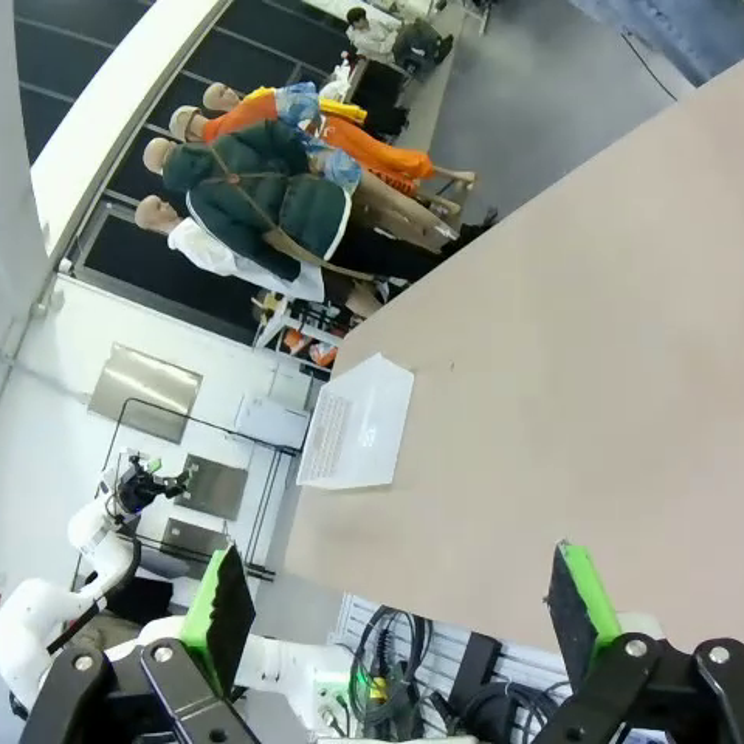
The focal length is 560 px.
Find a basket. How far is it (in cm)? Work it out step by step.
Position in the image: (357, 423)
Opposite edges: (342, 490), (372, 355)
Span in pixels = sqrt((372 - 342)^2 + (490 - 355)^2) = 138 px
Physical span ≈ 24.6 cm
Distance = focal length * physical span / span in pixels = 560 * 24.6 / 138 = 99.8 cm
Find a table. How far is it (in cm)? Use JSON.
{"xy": [640, 374], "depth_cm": 49.8}
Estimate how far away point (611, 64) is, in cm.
230.3
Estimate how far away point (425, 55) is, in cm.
494.5
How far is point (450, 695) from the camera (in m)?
0.761
